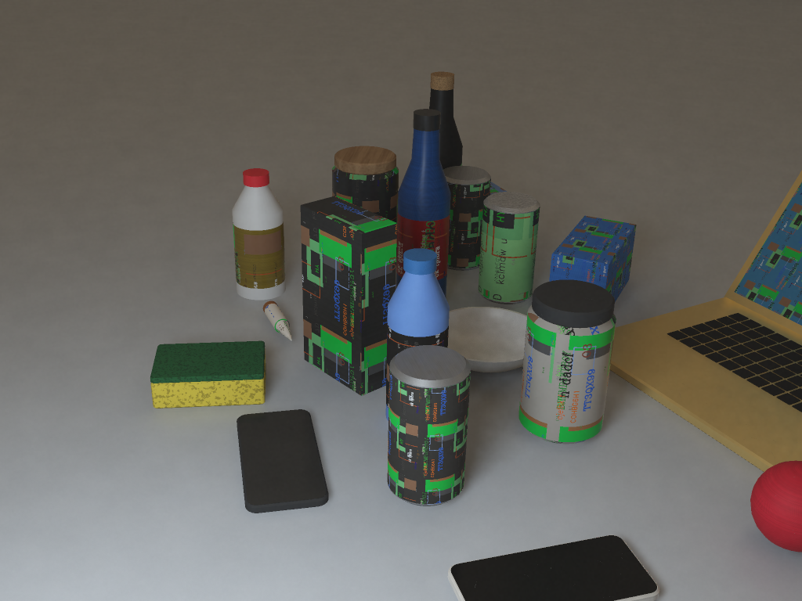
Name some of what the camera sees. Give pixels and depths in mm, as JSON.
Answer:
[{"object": "box", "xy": [347, 290], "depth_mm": 941}, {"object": "jar", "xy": [567, 361], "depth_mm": 861}]

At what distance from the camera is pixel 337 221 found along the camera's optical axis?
922 mm

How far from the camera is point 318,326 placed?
39.29 inches

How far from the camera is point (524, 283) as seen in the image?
1160 mm

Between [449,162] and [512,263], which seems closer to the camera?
[512,263]

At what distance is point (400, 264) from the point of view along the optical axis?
1.133m

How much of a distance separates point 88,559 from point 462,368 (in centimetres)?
32.5

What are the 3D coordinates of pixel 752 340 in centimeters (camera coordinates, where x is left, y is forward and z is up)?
(-38.5, 107.1, -4.4)

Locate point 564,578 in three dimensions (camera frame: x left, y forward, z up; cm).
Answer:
(-12.2, 73.0, -20.8)

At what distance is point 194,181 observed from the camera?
1.551m

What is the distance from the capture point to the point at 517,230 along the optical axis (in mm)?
1125

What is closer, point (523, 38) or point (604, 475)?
point (604, 475)

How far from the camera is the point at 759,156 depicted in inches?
68.26

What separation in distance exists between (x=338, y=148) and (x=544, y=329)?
94.6 centimetres

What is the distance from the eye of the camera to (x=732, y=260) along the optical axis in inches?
51.38

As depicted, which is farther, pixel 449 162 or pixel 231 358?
pixel 449 162

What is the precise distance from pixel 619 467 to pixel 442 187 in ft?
1.253

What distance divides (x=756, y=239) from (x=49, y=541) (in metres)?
1.025
